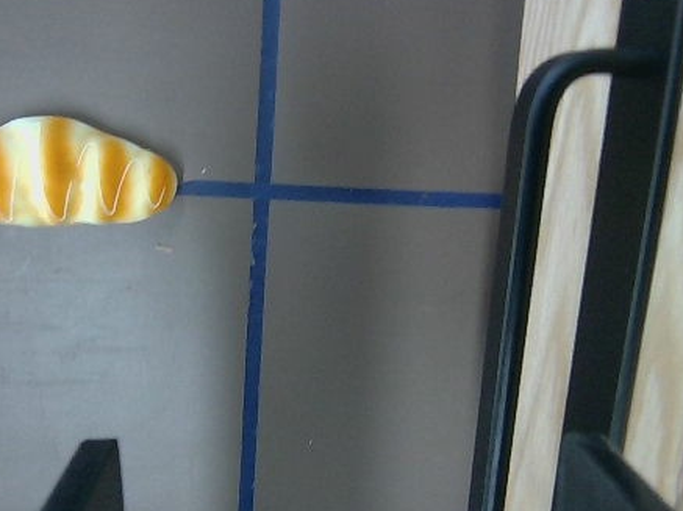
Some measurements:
Q1. left/right distance from the fingertips to the handle located at (588, 293)
Report lengths in mm.
A1. 85 mm right

Q2. if the hand moves 50 mm straight ahead, does it still fall short of the handle located at (588, 293)
A2. yes

Q3. For pointing straight at the handle located at (588, 293), is the needed shift up or down in the camera frame?
A3. up

